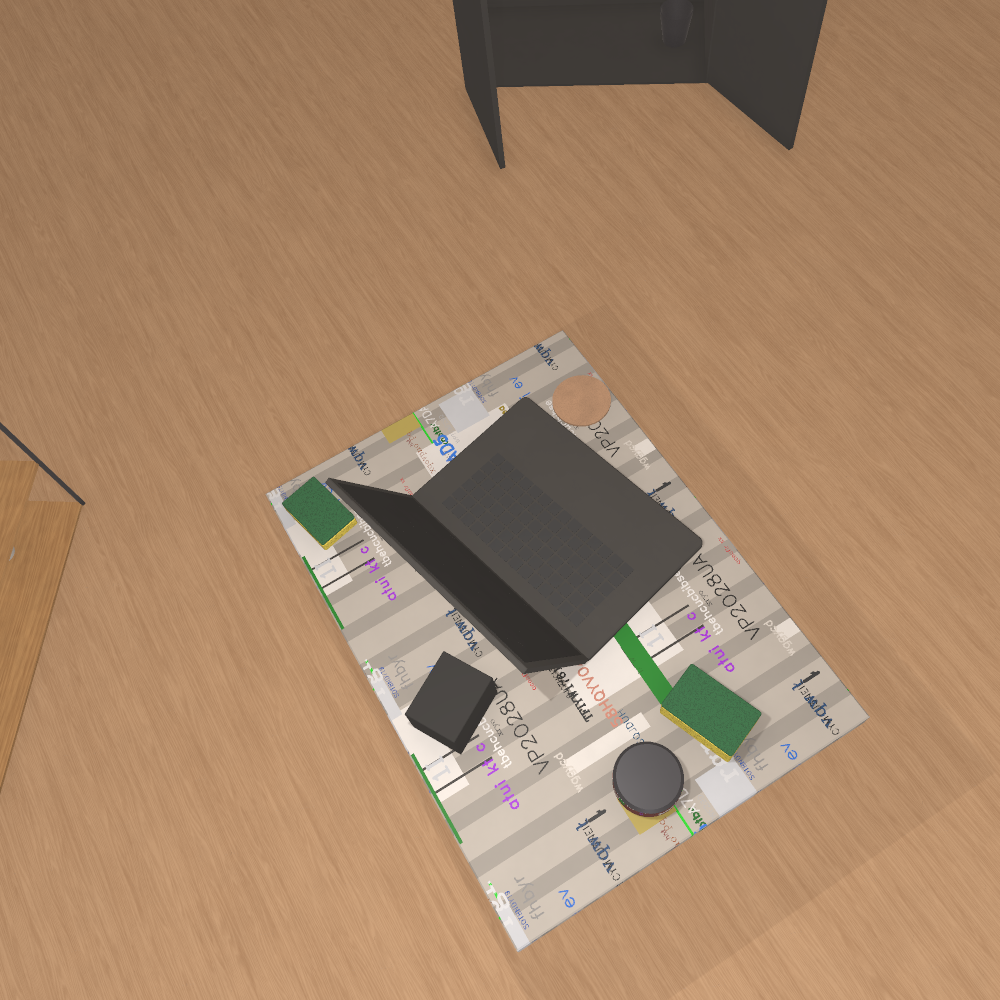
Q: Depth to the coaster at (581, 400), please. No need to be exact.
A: 1.5 metres
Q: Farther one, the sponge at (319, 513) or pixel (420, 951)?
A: pixel (420, 951)
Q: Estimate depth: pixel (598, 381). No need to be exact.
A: 1.5 metres
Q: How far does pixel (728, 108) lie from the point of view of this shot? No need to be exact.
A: 2.5 metres
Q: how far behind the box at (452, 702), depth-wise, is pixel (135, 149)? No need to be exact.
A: 1.4 metres
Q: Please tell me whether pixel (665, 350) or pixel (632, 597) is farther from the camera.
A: pixel (665, 350)
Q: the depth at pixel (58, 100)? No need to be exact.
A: 2.8 metres
